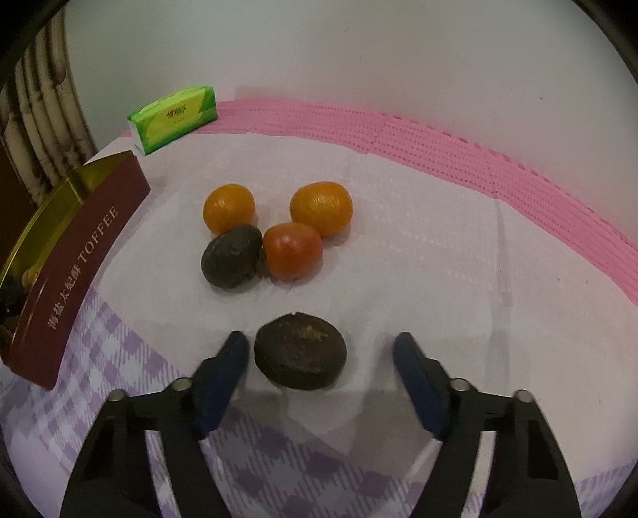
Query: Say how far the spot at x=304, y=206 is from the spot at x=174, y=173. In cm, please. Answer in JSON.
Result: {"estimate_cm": 18.5}
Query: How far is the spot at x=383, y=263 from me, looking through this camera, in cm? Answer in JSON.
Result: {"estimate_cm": 15.0}
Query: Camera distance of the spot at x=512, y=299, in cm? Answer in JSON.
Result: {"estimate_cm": 13.4}
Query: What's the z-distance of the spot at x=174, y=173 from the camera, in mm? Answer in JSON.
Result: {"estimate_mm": 220}
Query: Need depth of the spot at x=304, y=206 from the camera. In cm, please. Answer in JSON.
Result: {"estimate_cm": 14.0}
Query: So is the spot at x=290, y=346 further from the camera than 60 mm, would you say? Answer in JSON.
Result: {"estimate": true}
